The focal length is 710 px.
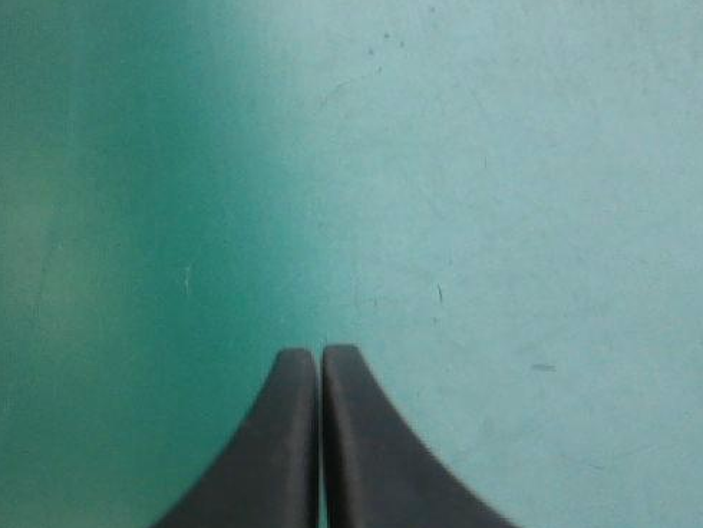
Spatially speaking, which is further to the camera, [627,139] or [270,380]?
[627,139]

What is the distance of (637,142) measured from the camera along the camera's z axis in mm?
336

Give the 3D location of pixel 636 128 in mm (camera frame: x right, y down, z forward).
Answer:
(133, -64, 339)

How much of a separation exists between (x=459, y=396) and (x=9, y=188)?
0.231m

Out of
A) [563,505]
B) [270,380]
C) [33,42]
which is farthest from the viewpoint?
[33,42]

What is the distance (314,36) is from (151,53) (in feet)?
0.287

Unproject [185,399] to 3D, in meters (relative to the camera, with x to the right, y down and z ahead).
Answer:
(-0.068, 0.055, 0.293)

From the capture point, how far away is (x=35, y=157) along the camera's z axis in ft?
1.124

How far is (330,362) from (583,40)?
305 mm

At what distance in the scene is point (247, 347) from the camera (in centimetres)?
30.1

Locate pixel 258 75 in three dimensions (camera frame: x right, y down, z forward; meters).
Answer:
(-0.048, -0.098, 0.359)

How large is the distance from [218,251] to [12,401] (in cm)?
10.5

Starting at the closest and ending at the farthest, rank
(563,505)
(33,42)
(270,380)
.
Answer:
(270,380) < (563,505) < (33,42)

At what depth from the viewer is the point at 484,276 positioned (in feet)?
1.026

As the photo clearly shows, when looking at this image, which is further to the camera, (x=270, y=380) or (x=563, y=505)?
(x=563, y=505)

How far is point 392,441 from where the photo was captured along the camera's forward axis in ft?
0.288

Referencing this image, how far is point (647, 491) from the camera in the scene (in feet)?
0.909

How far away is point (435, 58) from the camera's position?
360 millimetres

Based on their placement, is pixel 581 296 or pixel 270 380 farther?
pixel 581 296

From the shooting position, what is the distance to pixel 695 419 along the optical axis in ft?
0.943

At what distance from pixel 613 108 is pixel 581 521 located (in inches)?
7.36

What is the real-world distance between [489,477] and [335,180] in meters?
0.144

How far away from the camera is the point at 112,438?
28.7 cm
